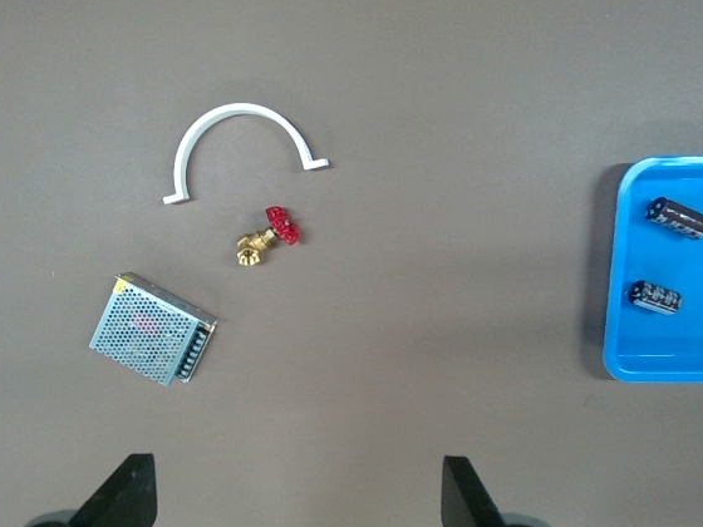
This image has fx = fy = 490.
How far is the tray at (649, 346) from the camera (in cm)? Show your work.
Physical size ≈ 26.4 cm
Edge pixels: (665, 157), (665, 382)
Size in the image = 382 - 157 = 225 px
Depth = focal length * physical size / size in the image = 490 * 26.4 / 225 = 57.5 cm
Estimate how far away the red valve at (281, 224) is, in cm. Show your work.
Physical size ≈ 5.0 cm
Edge pixels: (269, 207), (294, 242)
Size in the image = sqrt((294 - 269)^2 + (242 - 207)^2) = 43 px
Depth = focal length * physical size / size in the image = 490 * 5.0 / 43 = 57.0 cm
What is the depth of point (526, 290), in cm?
60.0
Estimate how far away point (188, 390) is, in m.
0.646
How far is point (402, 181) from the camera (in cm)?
58.2
